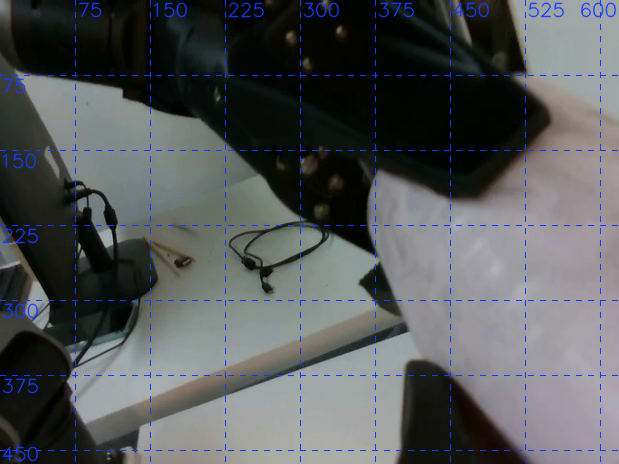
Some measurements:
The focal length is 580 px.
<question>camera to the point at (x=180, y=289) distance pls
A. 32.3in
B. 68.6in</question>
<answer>A</answer>
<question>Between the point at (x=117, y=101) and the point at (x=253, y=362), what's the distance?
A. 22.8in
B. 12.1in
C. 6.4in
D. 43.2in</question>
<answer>A</answer>
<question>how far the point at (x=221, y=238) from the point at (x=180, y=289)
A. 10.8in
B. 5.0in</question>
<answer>B</answer>
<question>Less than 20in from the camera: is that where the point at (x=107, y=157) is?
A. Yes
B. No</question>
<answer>B</answer>
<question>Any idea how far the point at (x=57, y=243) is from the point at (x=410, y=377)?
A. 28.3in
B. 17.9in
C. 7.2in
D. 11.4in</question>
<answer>A</answer>
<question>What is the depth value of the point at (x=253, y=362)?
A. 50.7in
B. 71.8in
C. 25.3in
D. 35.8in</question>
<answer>C</answer>
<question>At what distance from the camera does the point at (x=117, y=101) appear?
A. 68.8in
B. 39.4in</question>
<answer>B</answer>
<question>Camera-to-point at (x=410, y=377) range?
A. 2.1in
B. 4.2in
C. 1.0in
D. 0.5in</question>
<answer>B</answer>
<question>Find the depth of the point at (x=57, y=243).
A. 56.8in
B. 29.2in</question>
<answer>B</answer>
